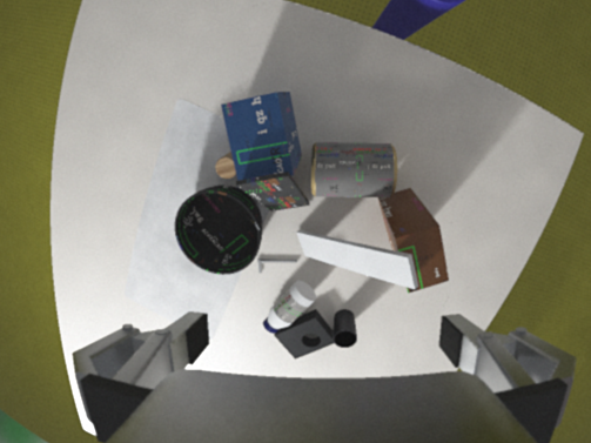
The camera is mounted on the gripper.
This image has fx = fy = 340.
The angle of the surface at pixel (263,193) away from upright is 31 degrees.
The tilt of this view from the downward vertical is 22 degrees.
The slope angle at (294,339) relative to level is 0 degrees.
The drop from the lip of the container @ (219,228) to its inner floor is 51 millimeters.
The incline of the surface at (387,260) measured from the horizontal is 49 degrees.
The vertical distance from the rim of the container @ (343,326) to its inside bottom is 54 millimeters.
